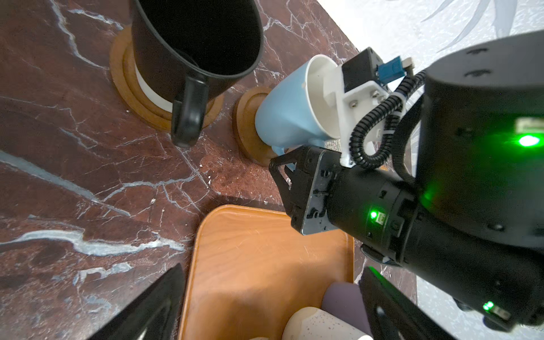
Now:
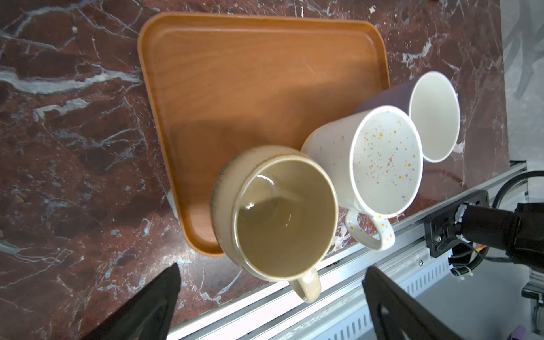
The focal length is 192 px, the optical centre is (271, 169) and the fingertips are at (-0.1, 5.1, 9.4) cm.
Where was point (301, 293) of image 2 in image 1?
out of view
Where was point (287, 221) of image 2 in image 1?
out of view
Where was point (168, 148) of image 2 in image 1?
[187, 316]
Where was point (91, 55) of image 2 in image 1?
[155, 223]
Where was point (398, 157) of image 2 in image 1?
out of view
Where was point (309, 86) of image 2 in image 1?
[303, 264]
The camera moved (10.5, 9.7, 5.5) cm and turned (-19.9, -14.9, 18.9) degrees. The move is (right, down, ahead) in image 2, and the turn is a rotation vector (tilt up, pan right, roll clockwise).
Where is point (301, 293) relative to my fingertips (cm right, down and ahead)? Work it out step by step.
Match in image 1: out of view, so can't triangulate
Depth by eye ≈ 17.0 cm
Right of the camera ≈ 2.7 cm
Down from the camera ≈ 10.4 cm
Offset = (right, down, depth) − fingertips = (2.7, 10.4, 17.0) − (-0.1, 5.1, 9.4) = (2.8, 5.3, 7.6) cm
Between the fingers? no
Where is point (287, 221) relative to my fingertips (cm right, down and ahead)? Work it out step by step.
Match in image 1: out of view, so can't triangulate
Depth by eye ≈ 19.0 cm
Right of the camera ≈ 1.6 cm
Down from the camera ≈ 4.9 cm
Offset = (right, down, depth) − fingertips = (1.6, 4.9, 19.0) − (-0.1, 5.1, 9.4) = (1.7, -0.2, 9.6) cm
Between the fingers? no
